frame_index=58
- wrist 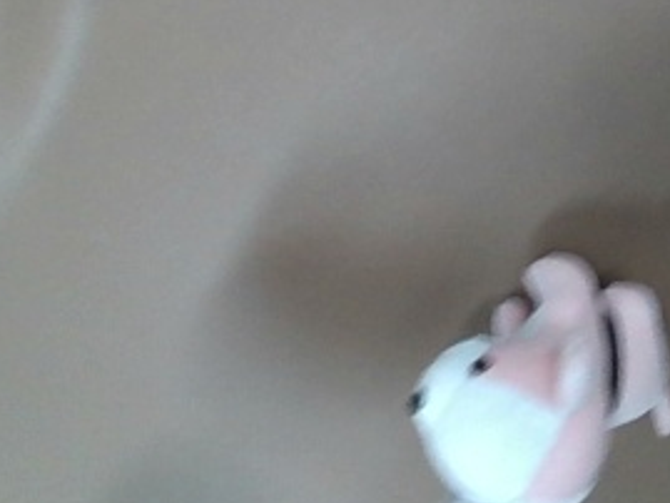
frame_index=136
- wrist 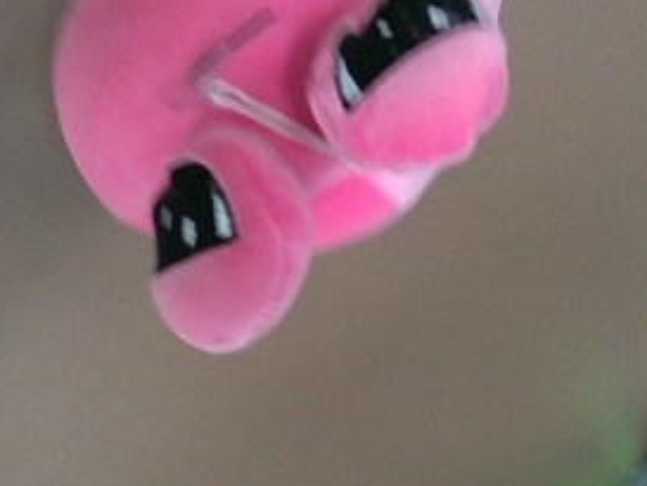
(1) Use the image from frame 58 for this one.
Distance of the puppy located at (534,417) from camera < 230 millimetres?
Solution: No.
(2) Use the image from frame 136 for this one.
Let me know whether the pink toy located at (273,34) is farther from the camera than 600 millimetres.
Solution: No.
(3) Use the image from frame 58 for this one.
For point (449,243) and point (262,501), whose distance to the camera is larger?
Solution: Point (262,501).
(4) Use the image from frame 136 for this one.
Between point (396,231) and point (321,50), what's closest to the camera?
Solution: Point (321,50).
